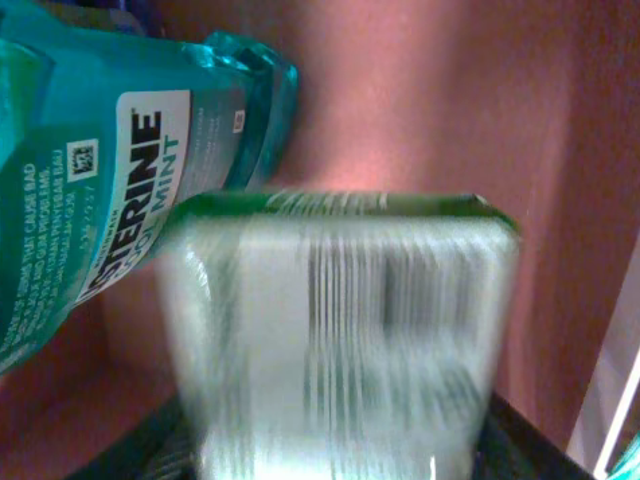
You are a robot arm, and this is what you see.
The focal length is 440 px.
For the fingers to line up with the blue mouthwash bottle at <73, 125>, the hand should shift 3.7 cm to the left.
